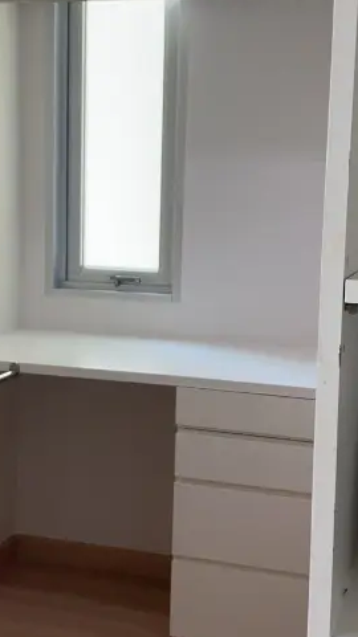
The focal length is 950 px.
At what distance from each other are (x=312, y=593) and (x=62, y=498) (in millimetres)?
2030

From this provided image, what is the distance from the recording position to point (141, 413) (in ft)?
9.91

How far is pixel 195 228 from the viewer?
9.39 feet

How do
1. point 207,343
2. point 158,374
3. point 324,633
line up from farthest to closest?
1. point 207,343
2. point 158,374
3. point 324,633

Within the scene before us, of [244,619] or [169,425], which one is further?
[169,425]

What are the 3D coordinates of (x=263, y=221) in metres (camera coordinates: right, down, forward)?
(0.25, -0.28, 2.79)

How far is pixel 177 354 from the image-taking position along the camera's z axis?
264cm

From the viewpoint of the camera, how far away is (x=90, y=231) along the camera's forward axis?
3069 millimetres

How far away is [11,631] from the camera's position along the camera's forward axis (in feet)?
8.82

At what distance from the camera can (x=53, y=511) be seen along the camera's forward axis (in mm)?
3174

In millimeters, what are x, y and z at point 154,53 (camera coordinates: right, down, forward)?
(-75, -812, 2891)

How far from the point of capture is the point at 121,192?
9.85 feet

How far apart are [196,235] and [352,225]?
1670 millimetres

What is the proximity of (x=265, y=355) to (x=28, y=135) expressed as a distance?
1.07m

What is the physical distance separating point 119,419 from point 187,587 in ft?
2.40

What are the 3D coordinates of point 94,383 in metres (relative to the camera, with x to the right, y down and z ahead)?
(-0.27, 0.21, 3.04)

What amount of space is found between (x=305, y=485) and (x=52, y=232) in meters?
1.23

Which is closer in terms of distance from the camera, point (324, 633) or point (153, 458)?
point (324, 633)

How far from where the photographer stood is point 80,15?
2.97 m

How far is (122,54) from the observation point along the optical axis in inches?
116

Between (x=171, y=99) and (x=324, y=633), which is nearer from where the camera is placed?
(x=324, y=633)

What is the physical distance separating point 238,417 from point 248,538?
12.0 inches

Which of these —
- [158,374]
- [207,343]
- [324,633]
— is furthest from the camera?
[207,343]
